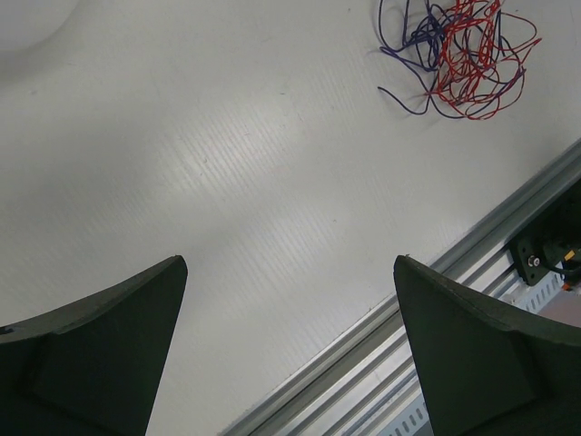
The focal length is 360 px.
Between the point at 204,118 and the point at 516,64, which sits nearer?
the point at 204,118

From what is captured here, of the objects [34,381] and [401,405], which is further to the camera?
[401,405]

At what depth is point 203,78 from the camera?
0.888 ft

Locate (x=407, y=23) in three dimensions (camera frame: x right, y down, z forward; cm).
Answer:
(10.8, -18.8, 33.2)

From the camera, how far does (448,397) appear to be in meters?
0.099

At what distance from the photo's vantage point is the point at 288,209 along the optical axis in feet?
1.022

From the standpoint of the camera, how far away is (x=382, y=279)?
0.361 metres

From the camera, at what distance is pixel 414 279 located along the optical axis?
0.127 m

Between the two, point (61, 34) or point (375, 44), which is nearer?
point (61, 34)

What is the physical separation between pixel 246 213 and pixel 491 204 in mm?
290

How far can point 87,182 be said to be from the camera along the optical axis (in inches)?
9.86

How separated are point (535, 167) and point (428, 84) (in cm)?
19.0

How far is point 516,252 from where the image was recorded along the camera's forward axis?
1.392 ft

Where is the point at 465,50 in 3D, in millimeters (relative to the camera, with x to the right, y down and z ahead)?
(177, -177, 361)

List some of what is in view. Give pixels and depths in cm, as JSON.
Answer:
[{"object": "table", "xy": [228, 163], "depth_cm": 28.7}]

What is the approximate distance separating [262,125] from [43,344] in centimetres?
25.0

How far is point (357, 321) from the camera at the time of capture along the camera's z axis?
1.170 feet

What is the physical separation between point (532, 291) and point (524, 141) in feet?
0.627
